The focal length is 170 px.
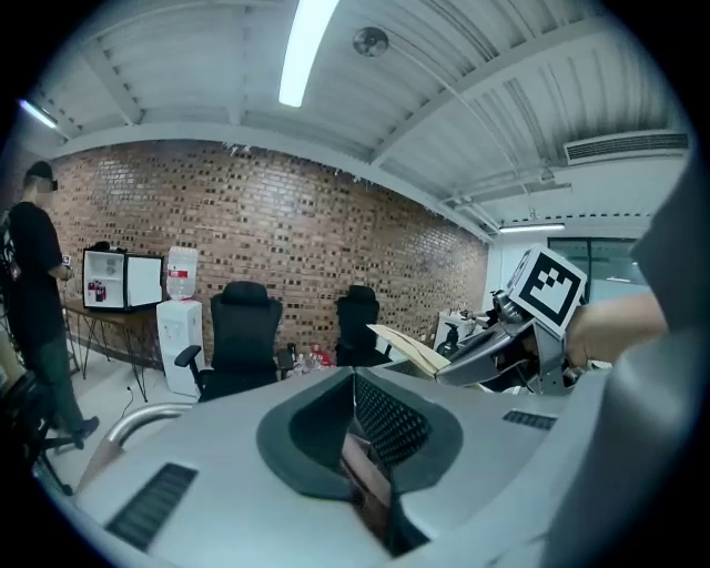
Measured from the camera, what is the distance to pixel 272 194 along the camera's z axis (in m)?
1.78

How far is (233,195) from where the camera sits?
1580 millimetres

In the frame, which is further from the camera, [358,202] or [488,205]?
[488,205]

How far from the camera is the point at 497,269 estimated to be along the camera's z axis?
3.95m

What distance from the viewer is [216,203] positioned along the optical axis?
1504mm

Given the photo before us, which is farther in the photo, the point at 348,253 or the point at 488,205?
the point at 488,205

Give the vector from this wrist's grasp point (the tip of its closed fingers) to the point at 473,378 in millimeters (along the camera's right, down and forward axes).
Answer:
(111, 48, 29)

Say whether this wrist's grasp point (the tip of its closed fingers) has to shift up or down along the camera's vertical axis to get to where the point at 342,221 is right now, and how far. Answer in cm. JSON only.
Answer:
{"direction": "up", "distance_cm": 88.5}

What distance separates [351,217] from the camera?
226.5 cm

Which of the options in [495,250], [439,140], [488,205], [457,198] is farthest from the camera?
[495,250]

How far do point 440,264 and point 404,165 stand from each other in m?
2.01

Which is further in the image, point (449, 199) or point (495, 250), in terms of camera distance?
point (495, 250)

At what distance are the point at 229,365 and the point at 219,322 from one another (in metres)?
0.37

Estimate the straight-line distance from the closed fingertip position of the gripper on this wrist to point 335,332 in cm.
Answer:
231.9

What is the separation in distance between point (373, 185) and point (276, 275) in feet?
6.37

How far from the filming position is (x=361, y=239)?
2361mm

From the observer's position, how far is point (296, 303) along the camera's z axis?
2023 millimetres

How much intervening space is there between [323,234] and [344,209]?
1.600 feet

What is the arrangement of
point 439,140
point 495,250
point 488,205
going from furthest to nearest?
1. point 495,250
2. point 488,205
3. point 439,140

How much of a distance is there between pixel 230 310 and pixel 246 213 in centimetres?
119.2

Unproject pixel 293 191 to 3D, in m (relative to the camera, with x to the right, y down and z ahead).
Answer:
(-0.830, -1.148, 1.889)

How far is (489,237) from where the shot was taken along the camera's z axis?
3964 millimetres

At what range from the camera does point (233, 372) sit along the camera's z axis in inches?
43.67

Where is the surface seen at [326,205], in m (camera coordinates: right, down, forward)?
(-0.430, -1.017, 2.096)

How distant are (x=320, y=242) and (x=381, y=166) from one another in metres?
1.72

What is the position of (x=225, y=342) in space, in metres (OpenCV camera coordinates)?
(-1.083, 0.494, 1.105)

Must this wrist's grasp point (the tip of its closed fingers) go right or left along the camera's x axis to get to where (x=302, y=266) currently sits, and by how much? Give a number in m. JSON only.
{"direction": "left", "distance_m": 0.714}
